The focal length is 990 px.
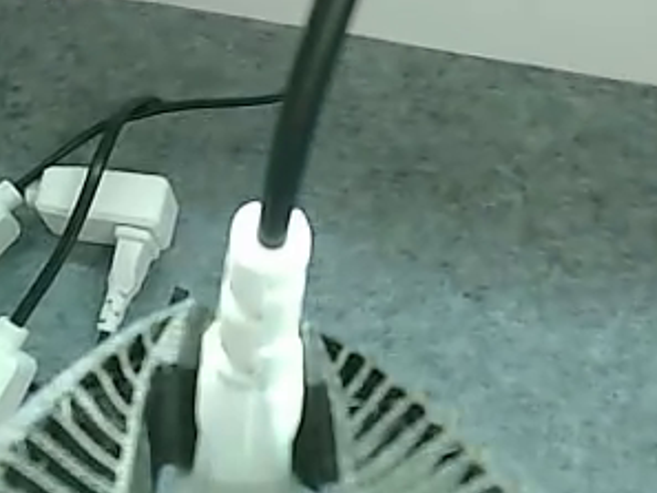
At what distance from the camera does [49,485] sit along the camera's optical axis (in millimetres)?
96

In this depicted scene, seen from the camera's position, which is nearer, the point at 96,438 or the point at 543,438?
the point at 96,438

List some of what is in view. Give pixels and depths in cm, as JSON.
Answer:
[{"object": "white two-prong plug", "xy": [231, 456], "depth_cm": 11.8}]

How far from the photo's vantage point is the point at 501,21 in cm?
43.1

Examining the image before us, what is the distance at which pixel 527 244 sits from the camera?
1.344 ft

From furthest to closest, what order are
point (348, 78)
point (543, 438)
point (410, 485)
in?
1. point (348, 78)
2. point (543, 438)
3. point (410, 485)

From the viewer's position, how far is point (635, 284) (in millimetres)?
402

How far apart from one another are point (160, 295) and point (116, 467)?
11.64 inches

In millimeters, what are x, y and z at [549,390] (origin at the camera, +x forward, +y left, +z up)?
(381, -83, -53)

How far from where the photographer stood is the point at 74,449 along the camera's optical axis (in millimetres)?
102

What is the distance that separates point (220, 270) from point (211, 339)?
0.283m

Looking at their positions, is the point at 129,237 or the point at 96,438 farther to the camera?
the point at 129,237

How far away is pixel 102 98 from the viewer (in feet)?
1.428

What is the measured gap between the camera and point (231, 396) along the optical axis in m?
0.114

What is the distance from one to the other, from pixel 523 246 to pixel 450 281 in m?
0.035

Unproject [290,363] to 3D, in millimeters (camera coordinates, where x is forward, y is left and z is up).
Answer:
(115, 4, -13)

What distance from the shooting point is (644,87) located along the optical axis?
1.474ft

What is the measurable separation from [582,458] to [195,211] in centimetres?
17.7
